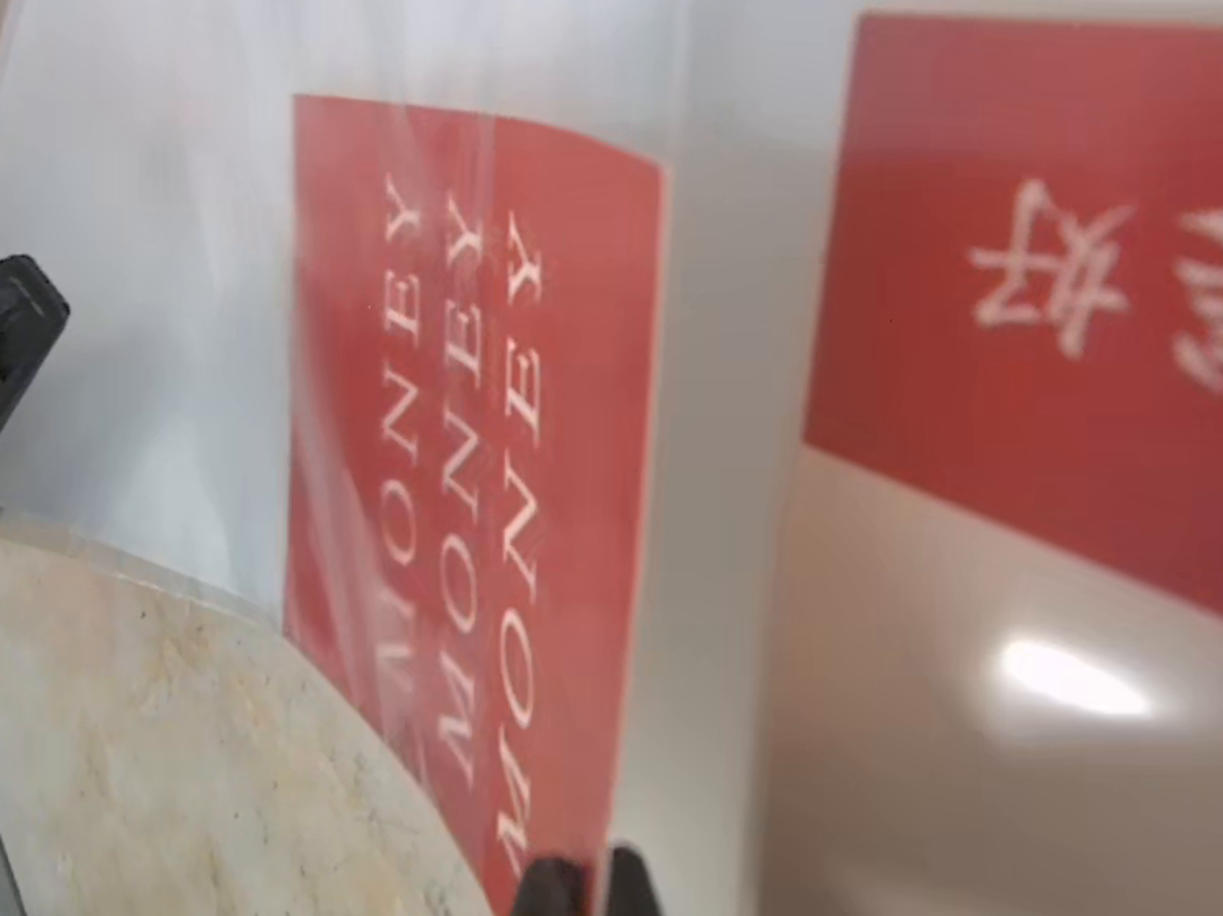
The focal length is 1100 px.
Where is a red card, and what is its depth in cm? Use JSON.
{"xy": [477, 230], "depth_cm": 13.6}
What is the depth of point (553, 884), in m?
0.09
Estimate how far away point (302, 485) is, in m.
0.20
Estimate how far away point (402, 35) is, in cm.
15.6
